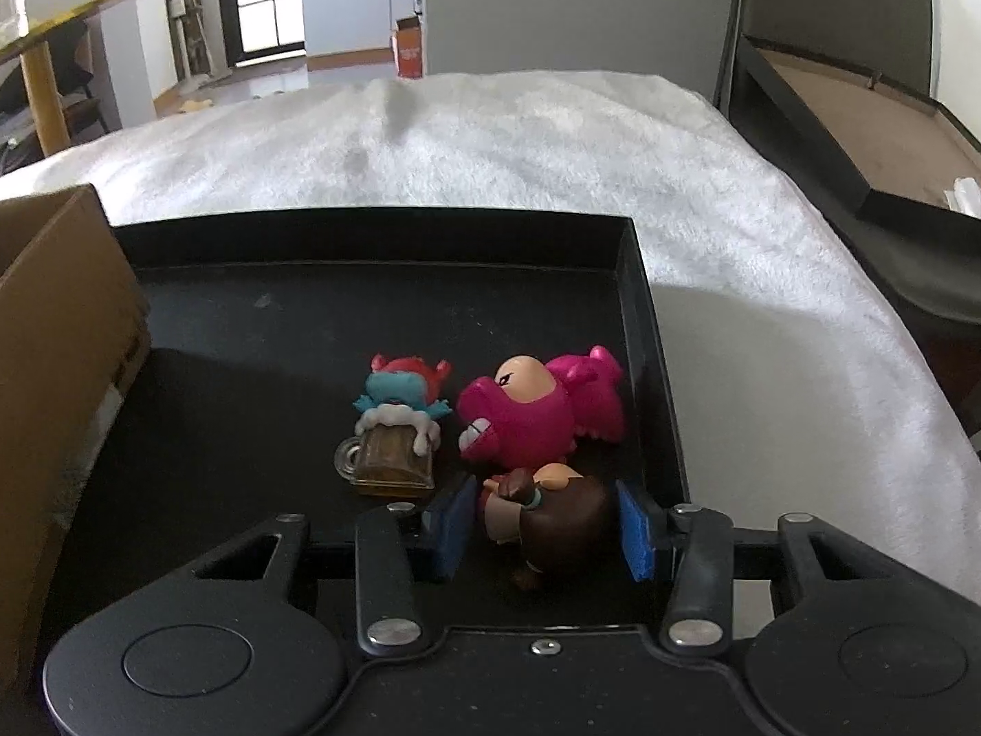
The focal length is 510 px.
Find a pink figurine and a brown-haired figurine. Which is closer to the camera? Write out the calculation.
Pink figurine: pixel (526, 415), depth ≈ 15.0 cm
Brown-haired figurine: pixel (557, 511), depth ≈ 11.7 cm
Comparison: 11.7 < 15.0
Closer to the camera: brown-haired figurine
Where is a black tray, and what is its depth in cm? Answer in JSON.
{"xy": [270, 309], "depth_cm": 21.2}
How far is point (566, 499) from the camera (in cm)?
11.9
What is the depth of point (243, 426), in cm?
17.0
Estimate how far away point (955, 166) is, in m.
0.44
